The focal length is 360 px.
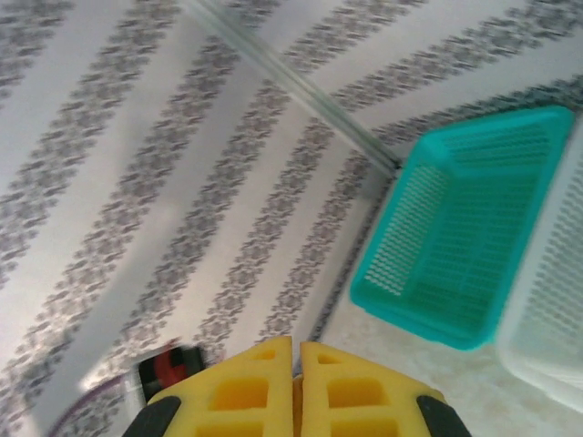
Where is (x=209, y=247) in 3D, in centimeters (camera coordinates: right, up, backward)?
(-16.6, -5.1, -73.0)

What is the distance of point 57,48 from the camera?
0.585m

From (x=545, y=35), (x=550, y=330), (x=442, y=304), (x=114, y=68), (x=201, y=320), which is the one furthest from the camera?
(x=201, y=320)

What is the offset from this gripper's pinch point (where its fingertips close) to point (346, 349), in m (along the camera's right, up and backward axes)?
(0.108, -0.216, -0.616)

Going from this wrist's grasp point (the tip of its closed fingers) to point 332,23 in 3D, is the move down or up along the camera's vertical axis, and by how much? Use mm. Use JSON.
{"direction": "up", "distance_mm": 368}

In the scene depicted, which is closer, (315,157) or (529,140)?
(529,140)

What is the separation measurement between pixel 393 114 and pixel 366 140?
126 mm

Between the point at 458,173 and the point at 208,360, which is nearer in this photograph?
the point at 458,173

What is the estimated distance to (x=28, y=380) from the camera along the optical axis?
597 millimetres

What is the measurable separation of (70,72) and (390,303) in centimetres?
66.4

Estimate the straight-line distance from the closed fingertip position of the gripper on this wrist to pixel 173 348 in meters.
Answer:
0.206

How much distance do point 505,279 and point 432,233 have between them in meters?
0.254

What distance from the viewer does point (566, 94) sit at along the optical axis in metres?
0.508

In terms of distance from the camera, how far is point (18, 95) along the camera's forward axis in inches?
22.24

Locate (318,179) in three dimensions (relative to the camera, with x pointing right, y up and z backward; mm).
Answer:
(62, 99, -838)

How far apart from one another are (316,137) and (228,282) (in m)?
0.381

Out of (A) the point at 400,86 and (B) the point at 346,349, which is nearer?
(A) the point at 400,86

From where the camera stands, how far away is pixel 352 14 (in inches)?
21.94

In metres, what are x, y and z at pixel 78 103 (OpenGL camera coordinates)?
(-0.362, 0.203, -0.604)

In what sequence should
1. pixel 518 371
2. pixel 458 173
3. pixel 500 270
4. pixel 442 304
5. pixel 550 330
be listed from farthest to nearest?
pixel 458 173, pixel 442 304, pixel 500 270, pixel 550 330, pixel 518 371

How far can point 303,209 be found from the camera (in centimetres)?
82.6

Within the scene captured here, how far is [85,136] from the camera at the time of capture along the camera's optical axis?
0.612 meters

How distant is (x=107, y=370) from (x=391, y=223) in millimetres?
586

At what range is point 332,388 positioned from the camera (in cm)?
7.1

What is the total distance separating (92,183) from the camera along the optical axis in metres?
0.623

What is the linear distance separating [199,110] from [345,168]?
368 mm

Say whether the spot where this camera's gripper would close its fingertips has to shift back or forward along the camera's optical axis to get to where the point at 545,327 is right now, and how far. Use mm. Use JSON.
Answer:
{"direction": "forward", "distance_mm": 307}
